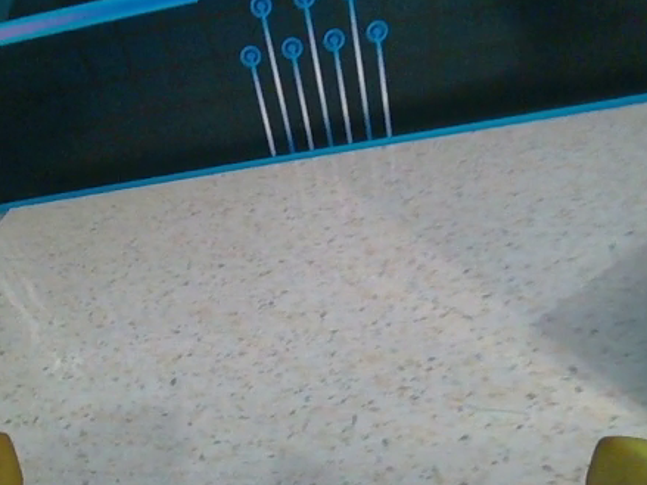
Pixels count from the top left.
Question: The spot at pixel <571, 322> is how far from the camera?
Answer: approximately 30.9cm

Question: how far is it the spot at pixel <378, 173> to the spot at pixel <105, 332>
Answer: approximately 24.4cm

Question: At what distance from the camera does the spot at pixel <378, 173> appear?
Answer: approximately 47.3cm

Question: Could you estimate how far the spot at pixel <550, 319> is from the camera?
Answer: approximately 31.4cm

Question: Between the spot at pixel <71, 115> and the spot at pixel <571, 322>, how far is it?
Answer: approximately 46.1cm

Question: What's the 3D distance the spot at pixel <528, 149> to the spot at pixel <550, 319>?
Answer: approximately 19.0cm

